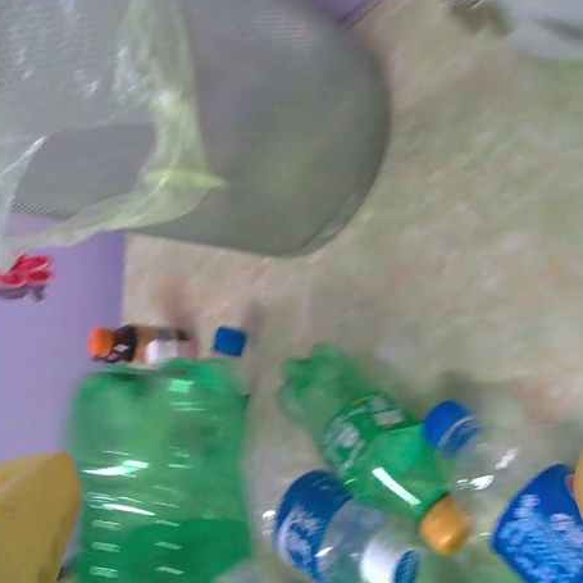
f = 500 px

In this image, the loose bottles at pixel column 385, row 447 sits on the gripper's right.
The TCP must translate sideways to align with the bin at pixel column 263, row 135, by 3.6 cm to the left.
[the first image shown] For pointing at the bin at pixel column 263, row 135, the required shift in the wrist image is up.
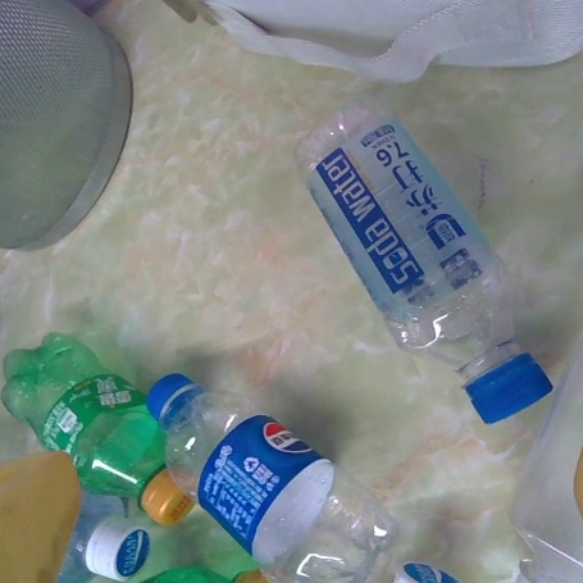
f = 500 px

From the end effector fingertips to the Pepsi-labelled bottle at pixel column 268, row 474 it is 14.8 cm.
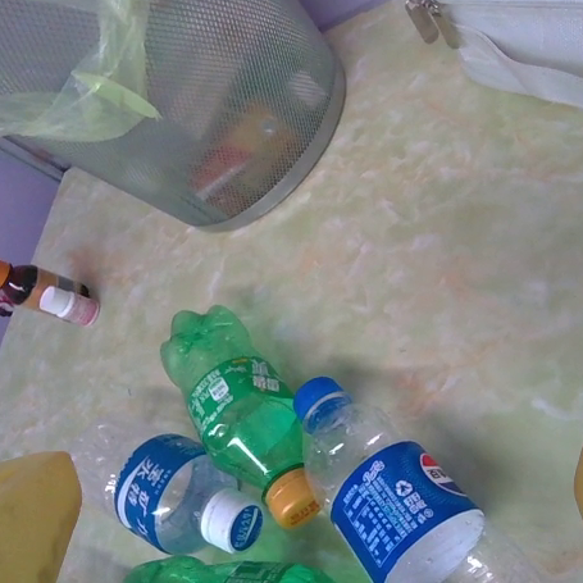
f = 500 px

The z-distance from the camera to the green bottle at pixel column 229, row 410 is 28.1 cm.
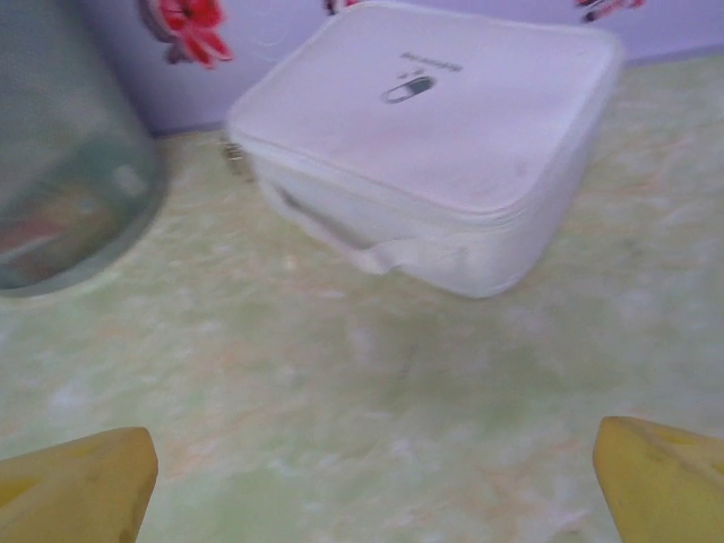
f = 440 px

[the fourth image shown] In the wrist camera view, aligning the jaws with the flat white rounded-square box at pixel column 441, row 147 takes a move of 4.8 cm to the right and 2.6 cm up.
